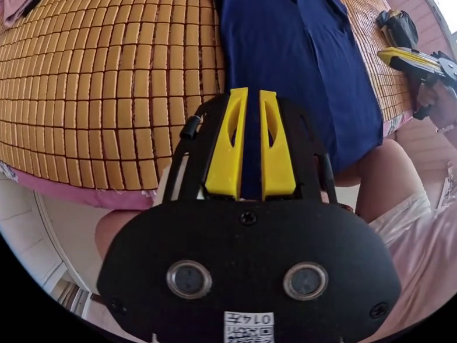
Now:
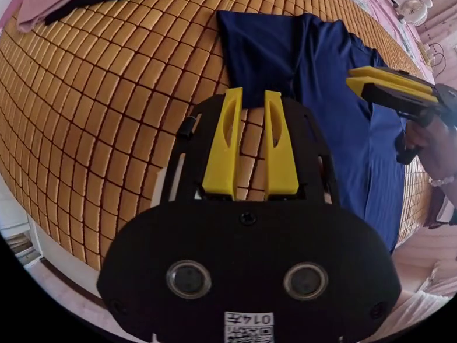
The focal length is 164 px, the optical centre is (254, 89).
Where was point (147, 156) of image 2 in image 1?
[107, 42]
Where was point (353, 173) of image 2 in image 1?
[284, 35]
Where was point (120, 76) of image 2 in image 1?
[86, 9]
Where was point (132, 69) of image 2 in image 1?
[92, 3]
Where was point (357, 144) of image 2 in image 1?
[280, 15]
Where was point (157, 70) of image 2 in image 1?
out of view
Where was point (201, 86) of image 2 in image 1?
out of view
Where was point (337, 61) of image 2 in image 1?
out of view
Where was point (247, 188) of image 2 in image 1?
[182, 45]
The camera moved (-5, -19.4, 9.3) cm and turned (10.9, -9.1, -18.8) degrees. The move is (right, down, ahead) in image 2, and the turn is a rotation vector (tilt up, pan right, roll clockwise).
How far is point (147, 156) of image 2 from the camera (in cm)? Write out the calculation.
Same point in image 1: (107, 42)
Lens distortion: too large to triangulate
Depth ≈ 17.2 cm
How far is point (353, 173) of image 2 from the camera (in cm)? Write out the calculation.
Same point in image 1: (284, 35)
Lens distortion: too large to triangulate
Depth ≈ 28.0 cm
